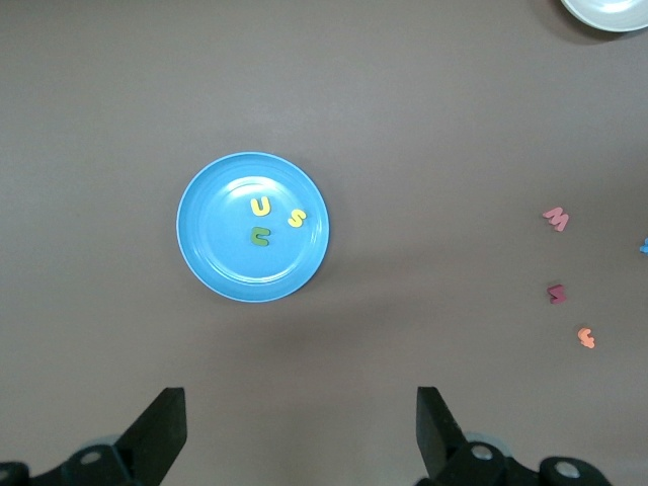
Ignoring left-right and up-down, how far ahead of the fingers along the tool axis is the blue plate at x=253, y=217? 369 millimetres.
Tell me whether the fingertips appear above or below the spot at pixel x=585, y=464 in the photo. Above.
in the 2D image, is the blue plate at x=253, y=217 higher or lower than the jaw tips Higher.
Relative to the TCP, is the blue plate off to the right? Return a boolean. False
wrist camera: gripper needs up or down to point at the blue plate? Up.
